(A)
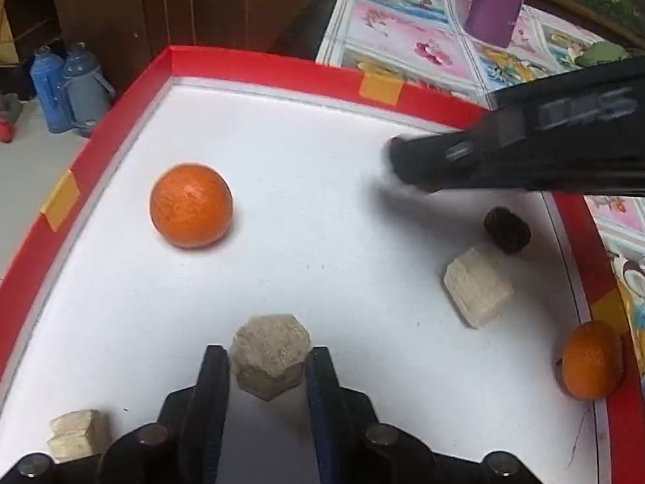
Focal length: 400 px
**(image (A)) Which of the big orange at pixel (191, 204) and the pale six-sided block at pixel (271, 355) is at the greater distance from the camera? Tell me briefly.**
It's the big orange.

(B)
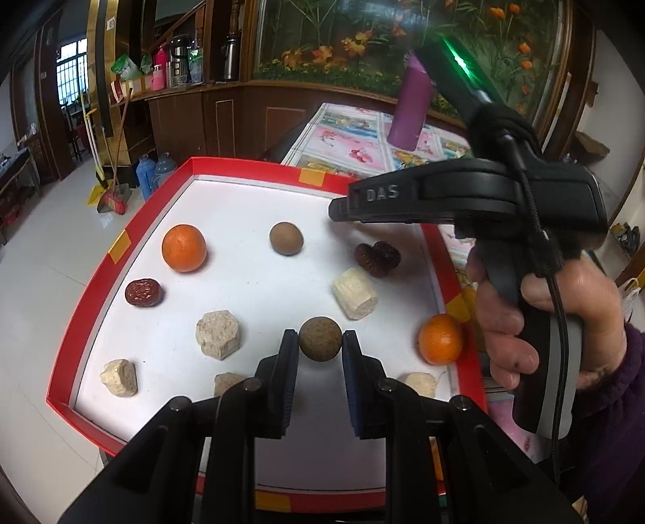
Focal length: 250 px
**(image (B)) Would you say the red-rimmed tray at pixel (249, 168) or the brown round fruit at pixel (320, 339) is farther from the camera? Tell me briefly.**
I think the red-rimmed tray.

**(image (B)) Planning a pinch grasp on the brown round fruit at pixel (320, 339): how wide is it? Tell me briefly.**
Around 21mm, I'd say.

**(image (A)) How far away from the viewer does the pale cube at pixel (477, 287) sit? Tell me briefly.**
Roughly 141mm.

